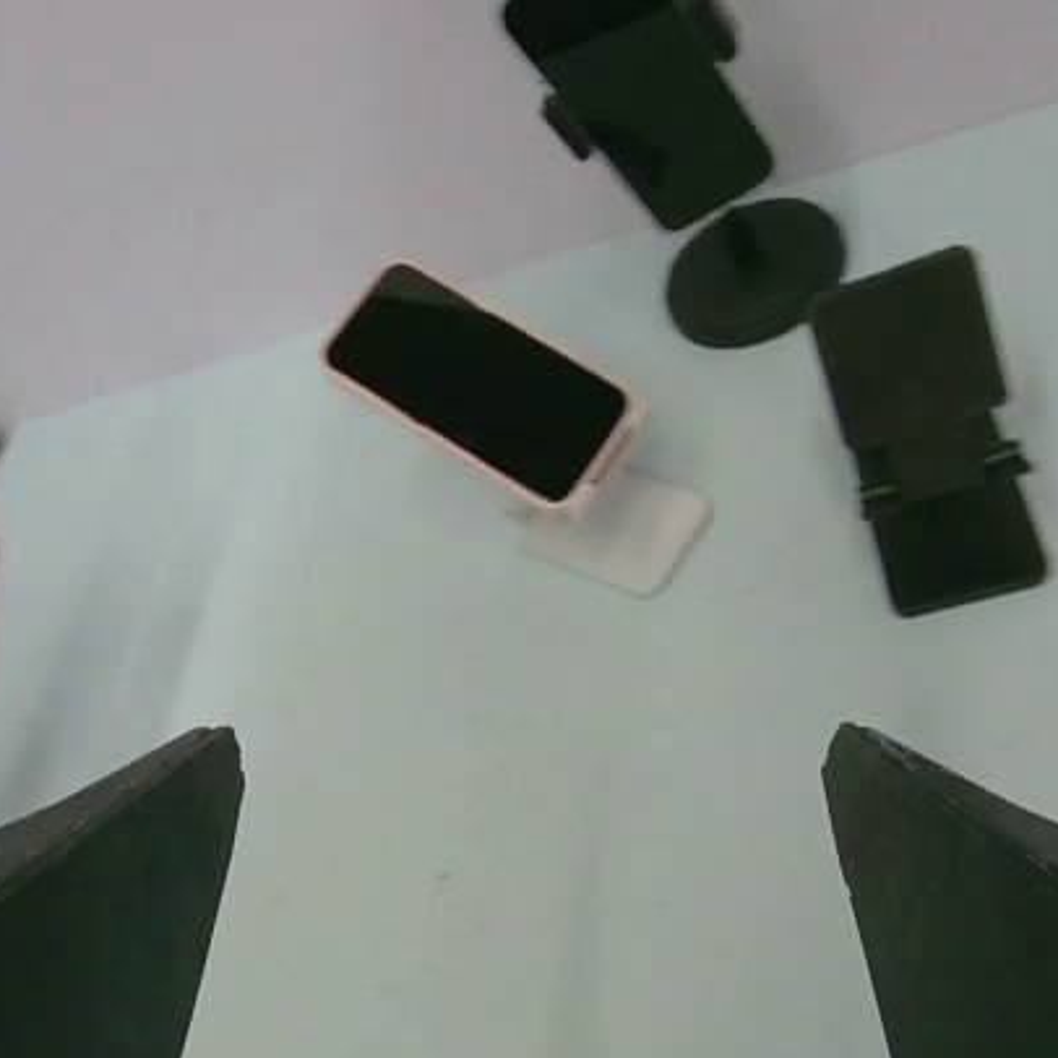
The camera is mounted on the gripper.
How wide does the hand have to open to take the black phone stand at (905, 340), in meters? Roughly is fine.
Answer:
0.06
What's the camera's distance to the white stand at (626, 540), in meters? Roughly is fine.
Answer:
0.56
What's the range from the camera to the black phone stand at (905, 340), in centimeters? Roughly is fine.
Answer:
41
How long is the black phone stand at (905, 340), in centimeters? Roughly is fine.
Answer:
15
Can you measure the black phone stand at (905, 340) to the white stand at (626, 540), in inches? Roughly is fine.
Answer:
8
